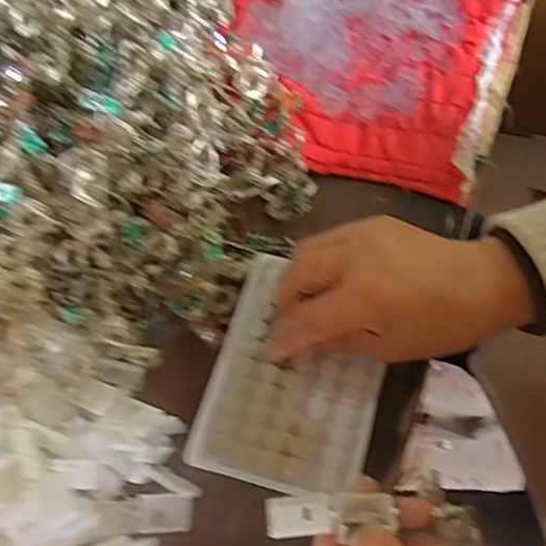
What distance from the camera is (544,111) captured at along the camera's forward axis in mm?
1071

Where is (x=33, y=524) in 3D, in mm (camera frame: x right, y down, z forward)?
(-117, 124, 338)

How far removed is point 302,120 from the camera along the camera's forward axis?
446 mm

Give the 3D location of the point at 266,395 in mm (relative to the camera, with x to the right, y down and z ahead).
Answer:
(-2, 69, 369)

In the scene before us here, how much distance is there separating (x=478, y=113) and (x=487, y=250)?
0.15 m

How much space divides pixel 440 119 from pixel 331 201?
0.10m

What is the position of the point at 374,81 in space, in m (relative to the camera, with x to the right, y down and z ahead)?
(0.077, -0.142, 0.455)

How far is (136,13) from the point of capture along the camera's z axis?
1.388 feet

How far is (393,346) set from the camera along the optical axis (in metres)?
0.32

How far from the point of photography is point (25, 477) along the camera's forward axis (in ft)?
1.13

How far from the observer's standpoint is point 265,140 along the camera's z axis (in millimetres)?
428

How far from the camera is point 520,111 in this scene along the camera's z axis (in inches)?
42.87

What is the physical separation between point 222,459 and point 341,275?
5.04 inches

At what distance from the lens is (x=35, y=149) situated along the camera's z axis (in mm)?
376

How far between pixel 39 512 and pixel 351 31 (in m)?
0.38

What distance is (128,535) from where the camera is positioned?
1.185 ft

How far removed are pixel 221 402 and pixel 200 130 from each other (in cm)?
17.0
